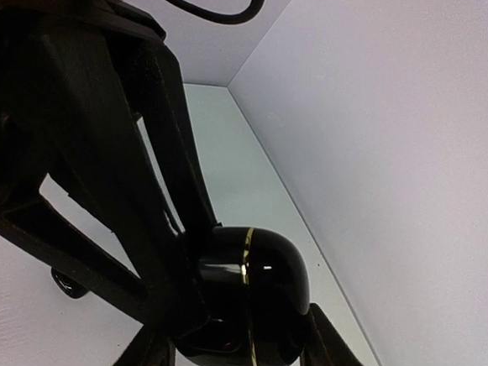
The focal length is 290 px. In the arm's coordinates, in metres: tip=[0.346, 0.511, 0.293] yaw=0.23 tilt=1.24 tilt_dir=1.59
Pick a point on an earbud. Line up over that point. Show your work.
Earbud: pixel (254, 273)
Where the gripper would land: (237, 322)
Error right in the image ≈ -0.010 m, ignoring height (the point only appears right of the landing spot because of the viewpoint)
Error up in the image ≈ 0.009 m
Image right, in the arm's axes = (cos(yaw), sin(yaw)) = (cos(0.23), sin(0.23)) = (0.974, 0.228)
Image up, in the arm's axes = (-sin(yaw), cos(yaw)) = (-0.228, 0.974)
Move = error right · image right + error up · image up = -0.010 · (0.974, 0.228) + 0.009 · (-0.228, 0.974) = (-0.012, 0.006) m
Target = tip + move = (0.346, 0.511) + (-0.012, 0.006) = (0.334, 0.517) m
Length of the move = √((-0.012)² + 0.006²) = 0.013 m
Lined up already (within 0.02 m)? 0.013 < 0.02, so yes
